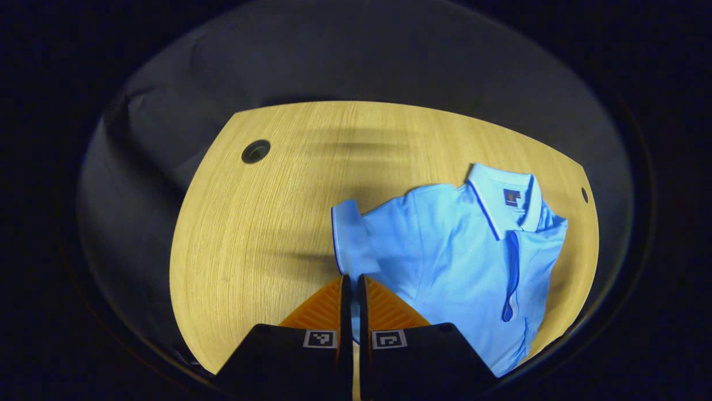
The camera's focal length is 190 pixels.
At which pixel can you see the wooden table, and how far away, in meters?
(x=262, y=237), 0.23 meters
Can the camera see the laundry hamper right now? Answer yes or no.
No.
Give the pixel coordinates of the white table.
I don't see a white table.
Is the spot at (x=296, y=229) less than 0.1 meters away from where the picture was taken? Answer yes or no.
No.
